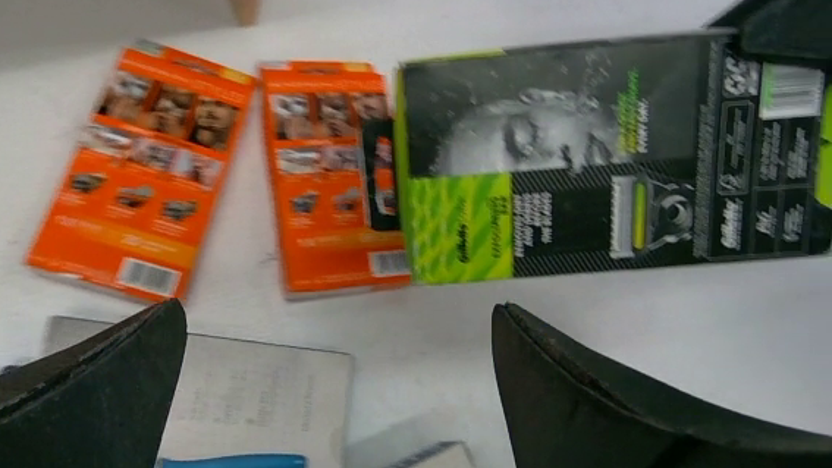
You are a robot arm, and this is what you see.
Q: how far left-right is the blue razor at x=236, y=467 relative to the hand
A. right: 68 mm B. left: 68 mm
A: B
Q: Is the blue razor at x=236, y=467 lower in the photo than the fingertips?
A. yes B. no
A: A
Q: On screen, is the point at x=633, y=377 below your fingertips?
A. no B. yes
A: B
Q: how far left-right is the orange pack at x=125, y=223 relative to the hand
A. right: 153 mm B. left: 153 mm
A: B
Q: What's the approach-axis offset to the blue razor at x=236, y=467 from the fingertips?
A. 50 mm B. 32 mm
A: B
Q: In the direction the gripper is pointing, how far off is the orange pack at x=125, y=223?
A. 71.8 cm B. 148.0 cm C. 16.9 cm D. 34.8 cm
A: C
